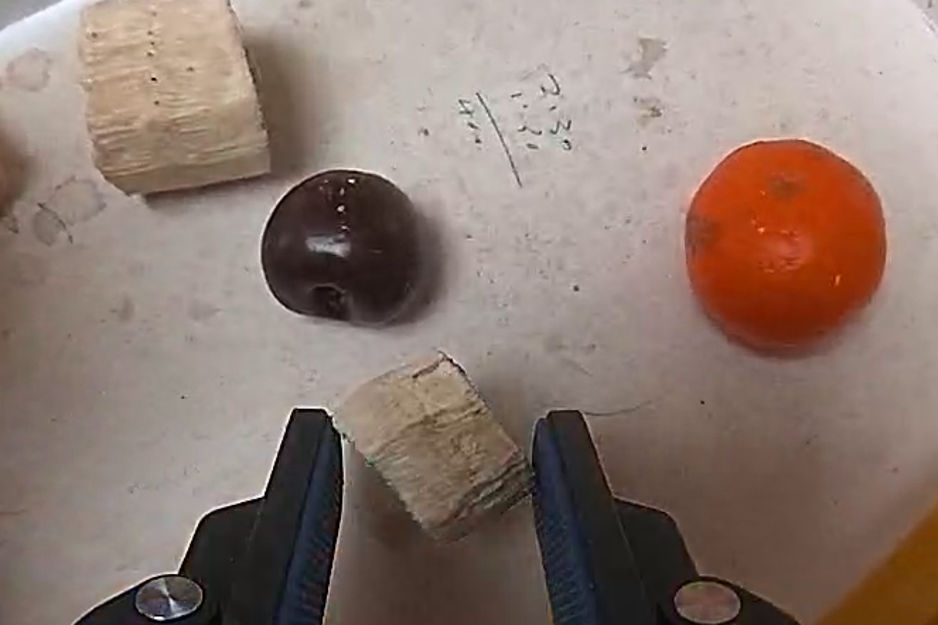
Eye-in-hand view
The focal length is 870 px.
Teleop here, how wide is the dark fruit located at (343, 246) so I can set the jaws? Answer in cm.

Approximately 2.6 centimeters.

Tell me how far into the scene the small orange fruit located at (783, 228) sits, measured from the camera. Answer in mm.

Approximately 128 millimeters.

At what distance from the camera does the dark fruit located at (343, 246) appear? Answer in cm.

Approximately 13.7 centimeters.

